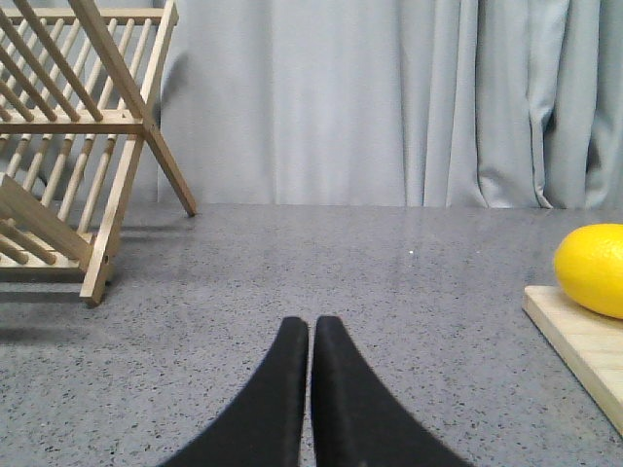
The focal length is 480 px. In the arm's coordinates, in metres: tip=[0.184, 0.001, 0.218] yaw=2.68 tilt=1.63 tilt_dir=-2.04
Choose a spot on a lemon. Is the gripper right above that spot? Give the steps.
Lemon: at (589, 255)
Going straight down, the gripper lands: below the picture
Error right in the picture ~ 0.191 m
Error up in the picture ~ 0.201 m
Picture right, in the arm's axes = (cos(yaw), sin(yaw)) = (cos(2.68), sin(2.68)) = (-0.895, 0.445)
Picture up, in the arm's axes = (-sin(yaw), cos(yaw)) = (-0.445, -0.895)
Move = error right * picture right + error up * picture up = 0.191 * (-0.895, 0.445) + 0.201 * (-0.445, -0.895) = (-0.260, -0.095) m
Goal = tip + move = (0.184, 0.001) + (-0.260, -0.095) = (-0.076, -0.094) m
Length of the move = sqrt((-0.260)**2 + (-0.095)**2) = 0.277 m
Lined up (within 0.02 m)? 0.277 >= 0.02, so no
